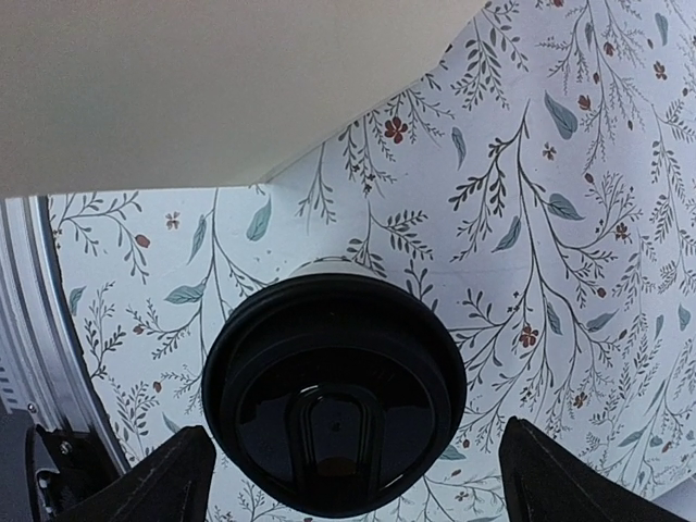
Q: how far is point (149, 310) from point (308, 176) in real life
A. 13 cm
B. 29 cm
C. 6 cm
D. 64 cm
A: A.
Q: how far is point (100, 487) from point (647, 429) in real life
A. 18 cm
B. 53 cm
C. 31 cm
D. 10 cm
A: B.
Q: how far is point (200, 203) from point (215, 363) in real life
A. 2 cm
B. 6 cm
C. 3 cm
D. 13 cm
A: D.
